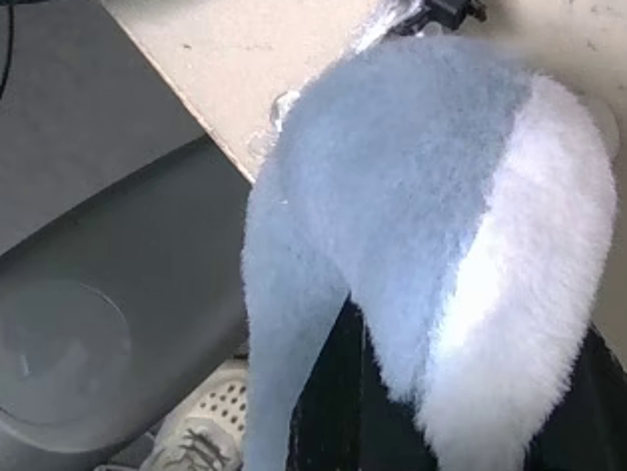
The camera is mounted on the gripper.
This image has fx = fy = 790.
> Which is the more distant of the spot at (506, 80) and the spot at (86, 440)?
The spot at (86, 440), it's more distant.
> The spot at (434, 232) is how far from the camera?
Maybe 9.0 cm.
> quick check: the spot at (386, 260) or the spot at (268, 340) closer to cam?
The spot at (386, 260), by the look of it.
